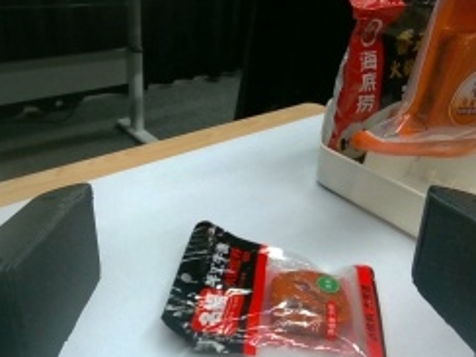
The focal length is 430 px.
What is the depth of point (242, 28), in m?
2.677
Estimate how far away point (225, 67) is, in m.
2.764
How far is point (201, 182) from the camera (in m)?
0.465
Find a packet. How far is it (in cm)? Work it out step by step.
Pixel: (254, 299)
Edge pixels: (176, 279), (383, 336)
Span in pixels = √((383 - 176)² + (336 - 279)²) = 215 px
Actual span ≈ 15.5 cm
Distance = focal length × actual span / span in pixels = 430 × 15.5 / 215 = 31.0 cm
